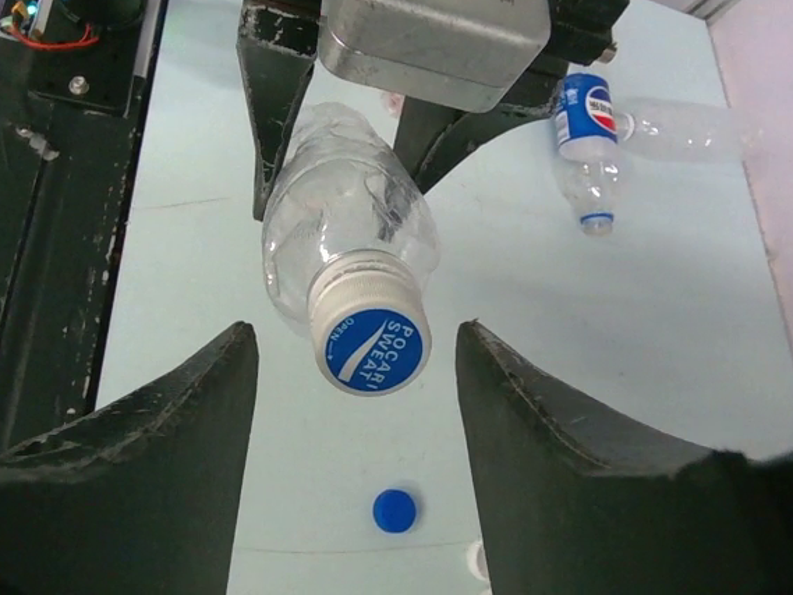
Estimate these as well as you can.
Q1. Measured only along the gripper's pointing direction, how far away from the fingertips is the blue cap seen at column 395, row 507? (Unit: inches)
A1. 2.3 inches more.

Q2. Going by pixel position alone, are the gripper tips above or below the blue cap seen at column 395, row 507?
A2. In the picture, the gripper tips are above the blue cap seen at column 395, row 507.

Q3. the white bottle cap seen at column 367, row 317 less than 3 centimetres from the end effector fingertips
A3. yes

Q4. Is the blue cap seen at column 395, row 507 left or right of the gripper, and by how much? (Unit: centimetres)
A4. Looks like 2.8 centimetres right.

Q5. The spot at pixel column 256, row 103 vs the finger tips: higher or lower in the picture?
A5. The spot at pixel column 256, row 103 is higher in the picture.

